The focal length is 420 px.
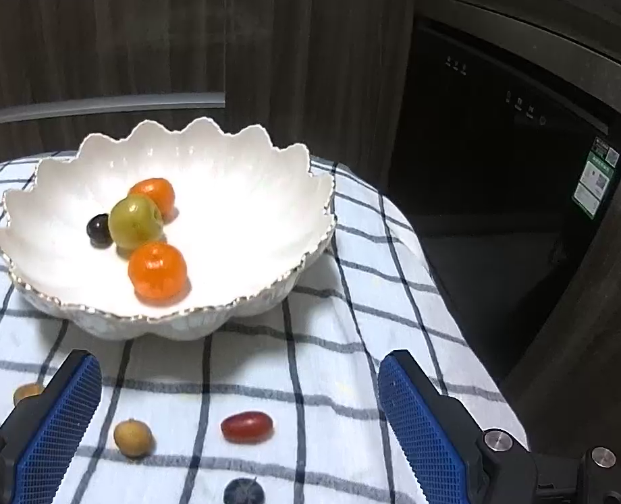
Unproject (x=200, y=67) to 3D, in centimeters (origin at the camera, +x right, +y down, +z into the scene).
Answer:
(-22.4, -39.6, 80.6)

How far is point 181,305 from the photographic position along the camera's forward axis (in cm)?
29.9

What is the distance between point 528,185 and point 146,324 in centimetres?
52.2

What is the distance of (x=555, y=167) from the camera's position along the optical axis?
465 millimetres

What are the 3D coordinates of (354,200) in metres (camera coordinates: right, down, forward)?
(0.048, -0.054, 0.442)

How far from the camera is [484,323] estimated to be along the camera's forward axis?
0.654 m

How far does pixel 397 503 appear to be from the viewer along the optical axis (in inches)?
7.53

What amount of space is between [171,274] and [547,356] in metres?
0.483

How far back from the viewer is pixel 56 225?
1.094 ft

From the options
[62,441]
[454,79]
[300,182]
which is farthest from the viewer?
[454,79]

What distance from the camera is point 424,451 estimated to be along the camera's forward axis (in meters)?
0.086

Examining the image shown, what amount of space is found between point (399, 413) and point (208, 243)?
0.290 metres

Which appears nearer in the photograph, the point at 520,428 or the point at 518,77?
the point at 520,428

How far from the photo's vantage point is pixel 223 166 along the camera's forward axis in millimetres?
419

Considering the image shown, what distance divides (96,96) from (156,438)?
822 mm

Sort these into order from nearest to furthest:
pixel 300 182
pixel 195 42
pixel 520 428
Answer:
1. pixel 520 428
2. pixel 300 182
3. pixel 195 42

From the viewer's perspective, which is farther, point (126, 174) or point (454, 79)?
point (454, 79)

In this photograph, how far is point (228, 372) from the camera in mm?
269

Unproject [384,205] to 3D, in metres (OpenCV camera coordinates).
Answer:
(0.083, -0.051, 0.455)

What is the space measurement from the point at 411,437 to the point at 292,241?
0.849 ft

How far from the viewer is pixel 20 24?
2.061 ft

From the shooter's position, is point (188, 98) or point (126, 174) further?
point (188, 98)

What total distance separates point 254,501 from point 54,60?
91.5cm
